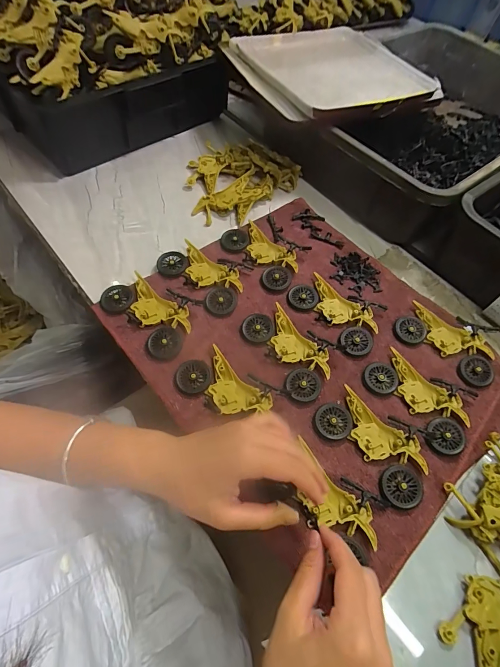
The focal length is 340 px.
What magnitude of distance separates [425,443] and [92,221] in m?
0.495

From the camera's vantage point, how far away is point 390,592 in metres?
0.290

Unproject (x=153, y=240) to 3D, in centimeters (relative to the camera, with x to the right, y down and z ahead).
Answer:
(-13.1, -12.6, 46.7)

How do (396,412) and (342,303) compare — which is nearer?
(396,412)

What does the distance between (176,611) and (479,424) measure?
35.1cm

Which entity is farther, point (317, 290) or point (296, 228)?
point (296, 228)

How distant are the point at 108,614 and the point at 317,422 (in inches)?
8.99

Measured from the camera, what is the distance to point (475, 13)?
32.79 inches

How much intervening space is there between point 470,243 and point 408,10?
33.72 inches

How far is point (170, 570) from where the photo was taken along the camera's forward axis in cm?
34.1

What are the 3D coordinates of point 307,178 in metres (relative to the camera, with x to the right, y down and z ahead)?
(0.092, -0.250, 0.553)

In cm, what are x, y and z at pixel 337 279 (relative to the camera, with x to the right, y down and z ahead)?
(11.5, -7.2, 45.1)

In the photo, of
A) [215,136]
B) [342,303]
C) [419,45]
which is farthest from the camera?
[419,45]

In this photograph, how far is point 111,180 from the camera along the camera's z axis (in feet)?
1.699

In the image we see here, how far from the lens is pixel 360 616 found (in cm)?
20.3

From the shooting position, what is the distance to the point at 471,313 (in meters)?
0.450

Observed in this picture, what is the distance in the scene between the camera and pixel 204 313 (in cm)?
40.4

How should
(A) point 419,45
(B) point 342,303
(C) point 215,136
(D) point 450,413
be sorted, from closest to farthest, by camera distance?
(D) point 450,413 → (B) point 342,303 → (C) point 215,136 → (A) point 419,45

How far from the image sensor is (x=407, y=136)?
55.5cm

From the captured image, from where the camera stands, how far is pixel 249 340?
1.285 feet

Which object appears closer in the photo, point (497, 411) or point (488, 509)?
point (488, 509)

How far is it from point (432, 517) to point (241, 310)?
0.929 feet

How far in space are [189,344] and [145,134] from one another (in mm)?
373
